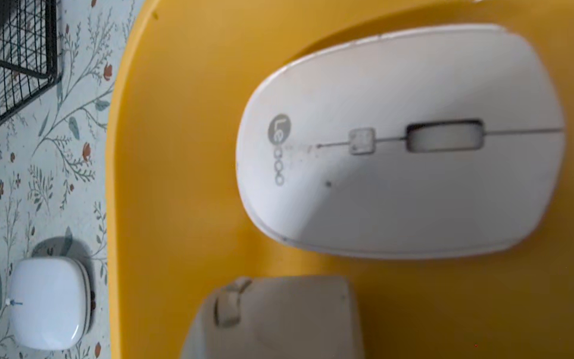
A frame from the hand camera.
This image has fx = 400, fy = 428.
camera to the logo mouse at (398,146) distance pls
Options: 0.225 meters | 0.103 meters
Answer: 0.103 meters
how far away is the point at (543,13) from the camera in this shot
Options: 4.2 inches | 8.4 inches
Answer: 4.2 inches
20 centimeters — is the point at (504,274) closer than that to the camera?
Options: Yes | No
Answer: Yes
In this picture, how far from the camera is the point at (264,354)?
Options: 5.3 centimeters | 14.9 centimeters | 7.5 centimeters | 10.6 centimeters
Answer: 7.5 centimeters
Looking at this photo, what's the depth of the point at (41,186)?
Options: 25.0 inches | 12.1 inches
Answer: 12.1 inches
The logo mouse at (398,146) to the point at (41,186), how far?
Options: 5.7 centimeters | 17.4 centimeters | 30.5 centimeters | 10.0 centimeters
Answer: 30.5 centimeters
